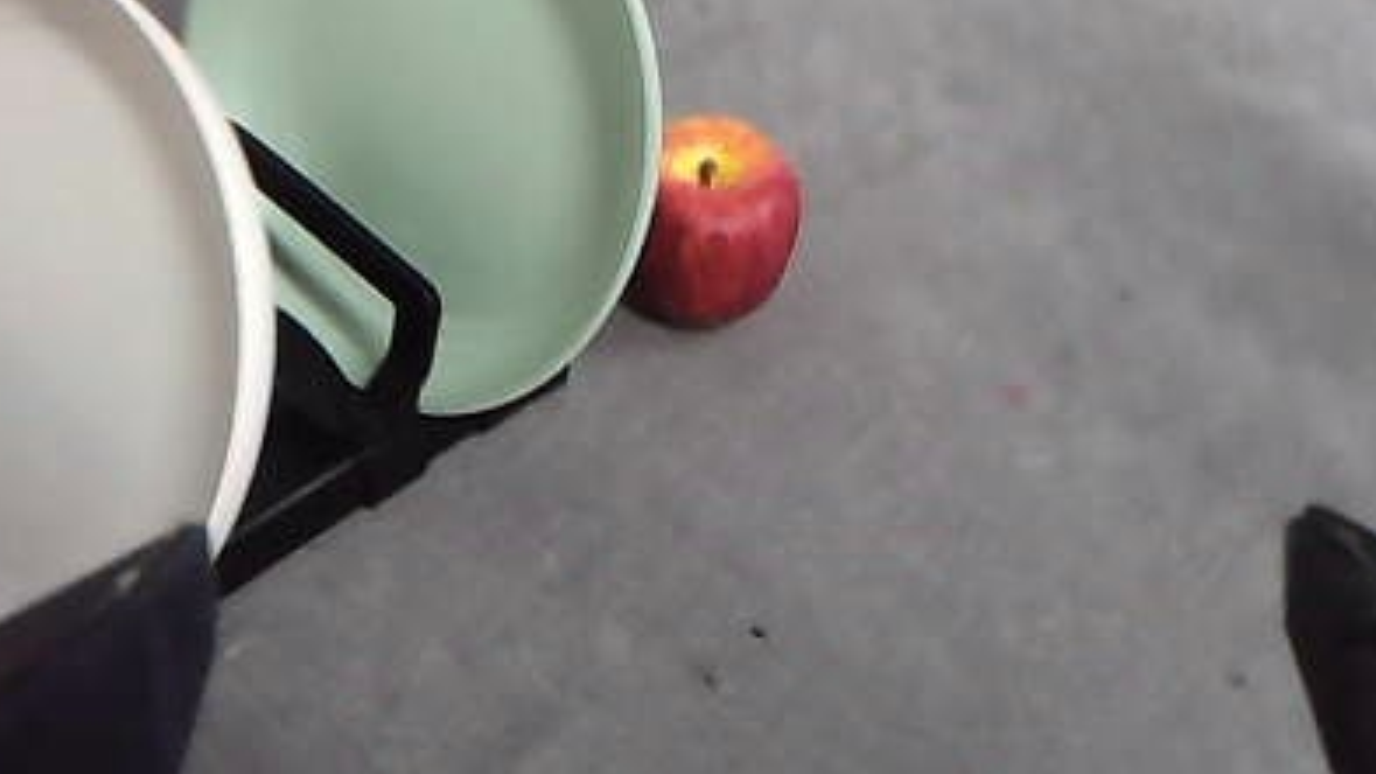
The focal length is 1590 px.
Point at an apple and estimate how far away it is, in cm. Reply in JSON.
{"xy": [723, 225], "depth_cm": 57.6}
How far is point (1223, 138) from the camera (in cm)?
78.5
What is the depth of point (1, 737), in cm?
9.8
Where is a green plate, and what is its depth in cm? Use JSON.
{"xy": [414, 15], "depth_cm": 53.6}
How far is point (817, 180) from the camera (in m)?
0.69
